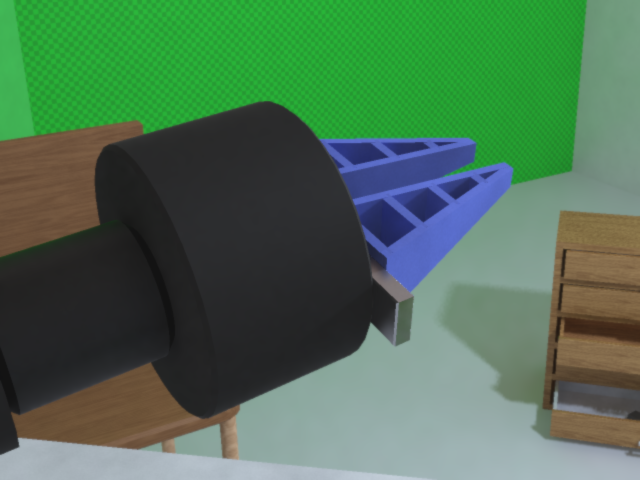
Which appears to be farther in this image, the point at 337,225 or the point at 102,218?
the point at 102,218

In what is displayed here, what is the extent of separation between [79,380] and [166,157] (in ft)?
0.207

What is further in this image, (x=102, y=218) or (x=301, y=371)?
(x=102, y=218)

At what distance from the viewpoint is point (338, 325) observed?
242 mm

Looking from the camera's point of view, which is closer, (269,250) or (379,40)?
(269,250)

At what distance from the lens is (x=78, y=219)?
163.5 cm

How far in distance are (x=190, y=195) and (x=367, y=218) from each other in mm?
69

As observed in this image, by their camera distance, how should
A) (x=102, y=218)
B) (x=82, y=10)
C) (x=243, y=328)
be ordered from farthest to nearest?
(x=82, y=10) → (x=102, y=218) → (x=243, y=328)

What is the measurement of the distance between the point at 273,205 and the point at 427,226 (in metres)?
0.055

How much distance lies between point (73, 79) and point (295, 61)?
779 millimetres

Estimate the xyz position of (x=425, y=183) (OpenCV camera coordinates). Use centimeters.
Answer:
(3.4, -1.8, 28.2)

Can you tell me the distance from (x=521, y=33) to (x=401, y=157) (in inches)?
135.16

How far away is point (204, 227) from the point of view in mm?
220

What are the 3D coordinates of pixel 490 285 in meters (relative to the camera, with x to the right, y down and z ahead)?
(0.560, 0.149, 2.885)

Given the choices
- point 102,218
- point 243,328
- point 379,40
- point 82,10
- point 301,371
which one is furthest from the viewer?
point 379,40

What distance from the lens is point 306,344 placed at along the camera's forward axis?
24.0 cm

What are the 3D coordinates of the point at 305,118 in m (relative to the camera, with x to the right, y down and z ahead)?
(-0.053, -0.442, 3.193)

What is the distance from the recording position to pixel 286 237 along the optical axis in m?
0.227

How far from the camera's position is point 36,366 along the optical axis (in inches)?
8.68

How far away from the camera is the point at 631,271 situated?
200.8cm

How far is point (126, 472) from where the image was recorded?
514 millimetres

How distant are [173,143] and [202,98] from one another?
2800 millimetres

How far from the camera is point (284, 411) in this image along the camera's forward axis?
2244 millimetres
